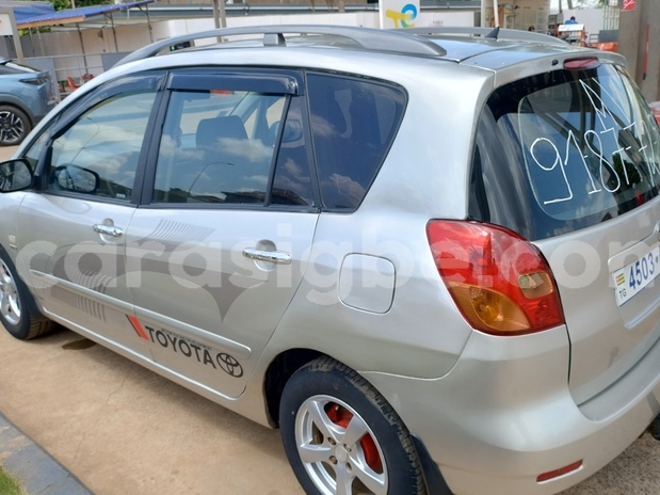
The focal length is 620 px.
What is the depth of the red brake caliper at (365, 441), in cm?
206.2
